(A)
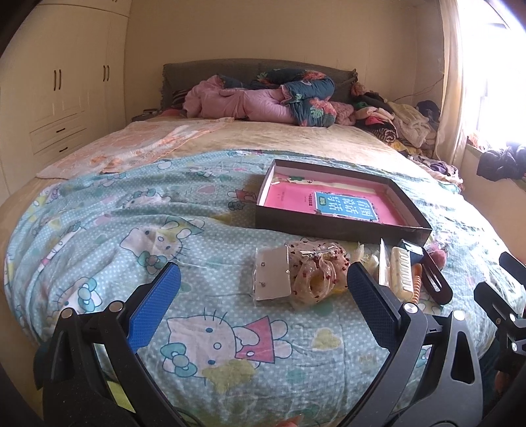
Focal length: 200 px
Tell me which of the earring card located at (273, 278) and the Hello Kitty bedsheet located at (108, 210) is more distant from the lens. Hello Kitty bedsheet
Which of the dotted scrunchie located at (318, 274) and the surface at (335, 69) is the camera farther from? surface at (335, 69)
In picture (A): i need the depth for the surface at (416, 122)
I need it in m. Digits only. 1.349
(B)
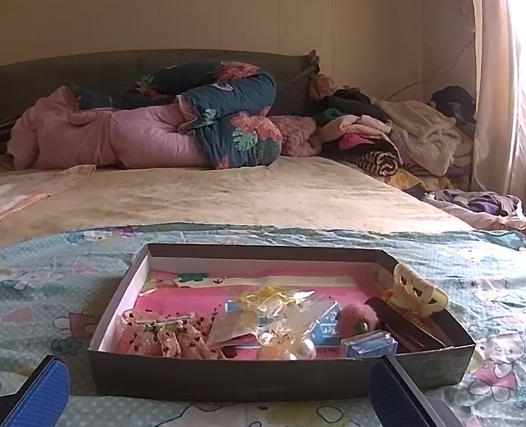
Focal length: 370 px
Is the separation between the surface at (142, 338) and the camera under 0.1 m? no
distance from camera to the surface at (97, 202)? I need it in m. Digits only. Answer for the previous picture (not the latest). 0.317
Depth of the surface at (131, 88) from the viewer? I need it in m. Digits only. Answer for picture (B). 1.706
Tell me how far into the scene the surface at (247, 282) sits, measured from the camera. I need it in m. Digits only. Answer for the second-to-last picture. 0.216
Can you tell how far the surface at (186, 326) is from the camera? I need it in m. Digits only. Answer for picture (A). 0.168
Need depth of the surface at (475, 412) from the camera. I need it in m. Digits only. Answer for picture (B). 0.228
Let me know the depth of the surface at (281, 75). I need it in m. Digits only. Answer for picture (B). 2.162
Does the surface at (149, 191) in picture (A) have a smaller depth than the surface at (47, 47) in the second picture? yes
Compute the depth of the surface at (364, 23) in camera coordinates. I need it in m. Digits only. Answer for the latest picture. 2.376
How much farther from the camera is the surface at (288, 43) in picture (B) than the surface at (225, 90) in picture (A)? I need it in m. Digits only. 0.991
